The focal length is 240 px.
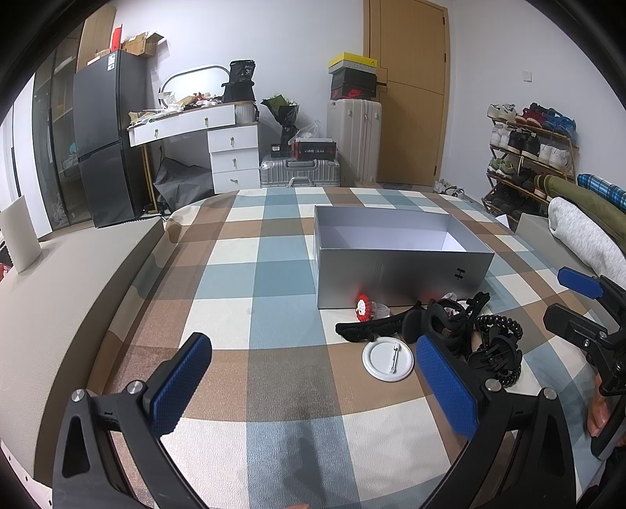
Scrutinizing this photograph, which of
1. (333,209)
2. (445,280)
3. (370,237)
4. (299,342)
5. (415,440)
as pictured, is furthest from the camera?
(370,237)

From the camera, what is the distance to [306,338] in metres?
0.193

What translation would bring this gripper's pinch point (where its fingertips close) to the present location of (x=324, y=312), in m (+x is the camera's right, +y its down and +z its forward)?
(0.011, 0.006, 0.087)

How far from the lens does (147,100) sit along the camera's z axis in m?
1.311

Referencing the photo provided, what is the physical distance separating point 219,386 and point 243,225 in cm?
26.7

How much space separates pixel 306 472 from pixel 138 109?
2274mm

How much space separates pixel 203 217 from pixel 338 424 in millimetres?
386

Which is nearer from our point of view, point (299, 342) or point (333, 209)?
point (299, 342)

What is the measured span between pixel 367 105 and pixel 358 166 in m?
0.436

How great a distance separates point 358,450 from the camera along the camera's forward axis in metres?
0.116

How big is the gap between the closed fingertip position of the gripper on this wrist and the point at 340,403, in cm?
6.3

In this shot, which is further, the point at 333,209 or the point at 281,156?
the point at 281,156

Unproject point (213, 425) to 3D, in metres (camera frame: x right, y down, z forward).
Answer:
(-0.066, 0.105, 0.125)

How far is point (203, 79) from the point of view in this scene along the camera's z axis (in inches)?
51.45

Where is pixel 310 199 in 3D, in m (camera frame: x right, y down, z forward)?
(-0.007, -0.134, 0.465)

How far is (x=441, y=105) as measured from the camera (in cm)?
169.8

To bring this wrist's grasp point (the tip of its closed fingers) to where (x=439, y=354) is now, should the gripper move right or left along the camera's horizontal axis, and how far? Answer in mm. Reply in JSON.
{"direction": "right", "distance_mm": 52}

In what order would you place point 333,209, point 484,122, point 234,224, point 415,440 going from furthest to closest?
point 484,122, point 234,224, point 333,209, point 415,440

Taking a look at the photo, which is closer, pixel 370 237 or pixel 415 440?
pixel 415 440

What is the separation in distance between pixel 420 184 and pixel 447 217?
2226 millimetres

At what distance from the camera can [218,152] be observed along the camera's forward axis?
4.533ft

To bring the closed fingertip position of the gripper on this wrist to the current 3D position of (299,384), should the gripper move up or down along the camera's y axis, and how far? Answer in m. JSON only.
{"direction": "down", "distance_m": 0.049}

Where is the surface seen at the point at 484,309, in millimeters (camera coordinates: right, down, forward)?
(192, 47, 218)

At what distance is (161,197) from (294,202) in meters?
1.560

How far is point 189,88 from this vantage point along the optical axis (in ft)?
4.336

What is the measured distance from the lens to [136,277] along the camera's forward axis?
0.216 metres

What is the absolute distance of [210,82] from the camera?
1335 mm
